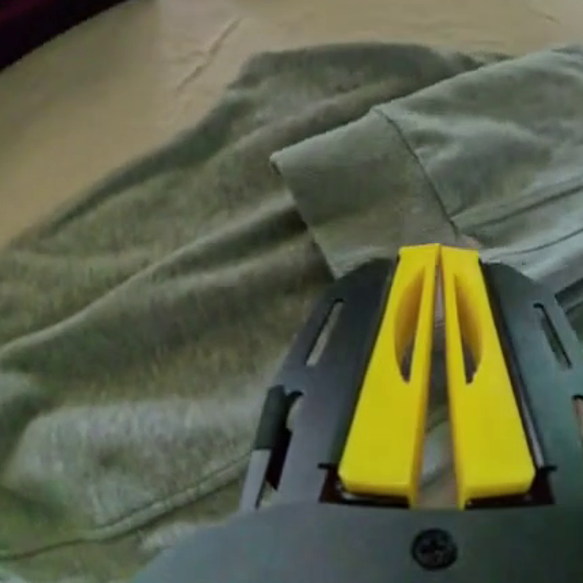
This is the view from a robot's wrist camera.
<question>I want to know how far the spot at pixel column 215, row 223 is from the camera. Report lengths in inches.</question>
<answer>12.1 in.</answer>
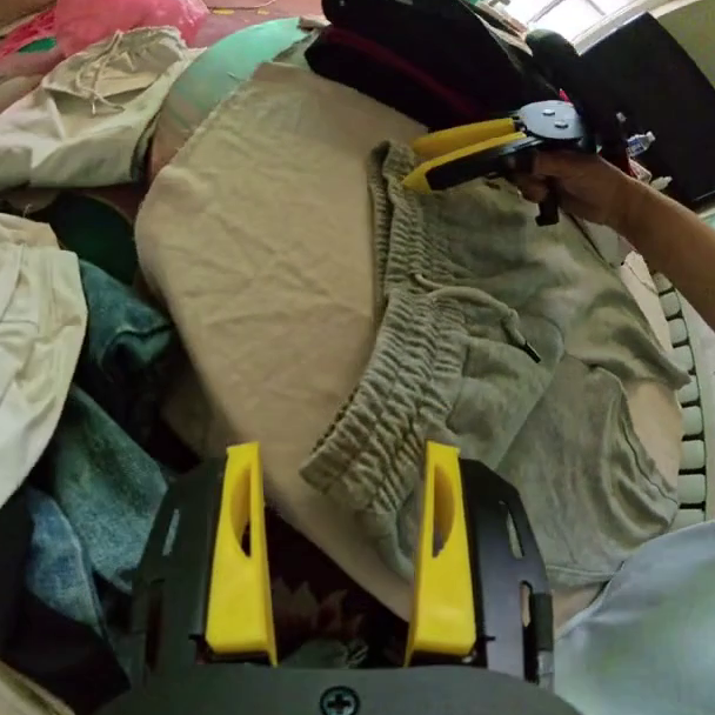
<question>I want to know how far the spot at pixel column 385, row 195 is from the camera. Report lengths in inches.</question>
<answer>16.1 in.</answer>
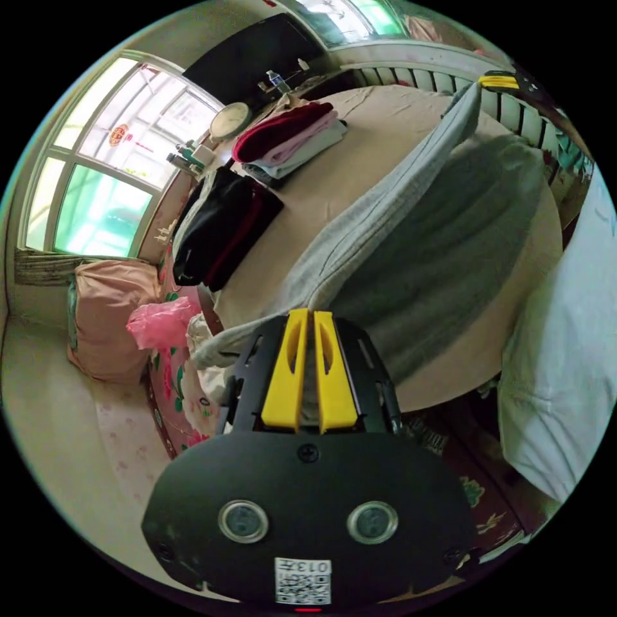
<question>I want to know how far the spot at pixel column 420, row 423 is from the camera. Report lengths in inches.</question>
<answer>14.8 in.</answer>
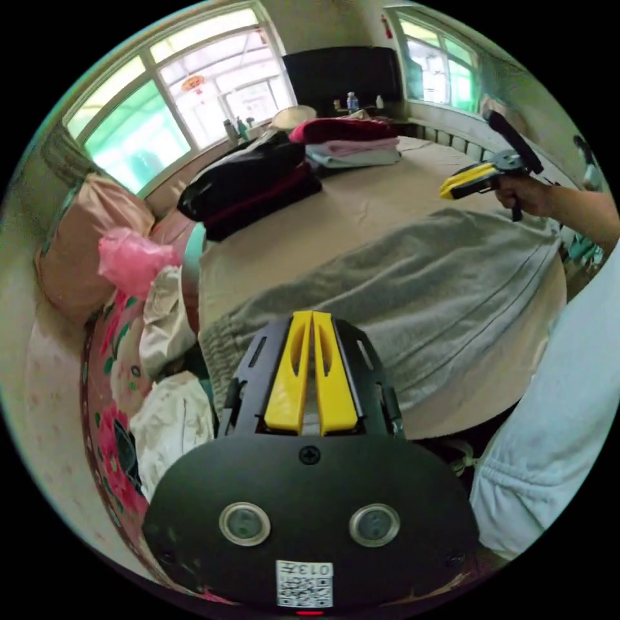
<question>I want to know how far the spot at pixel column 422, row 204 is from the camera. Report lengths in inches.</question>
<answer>17.8 in.</answer>
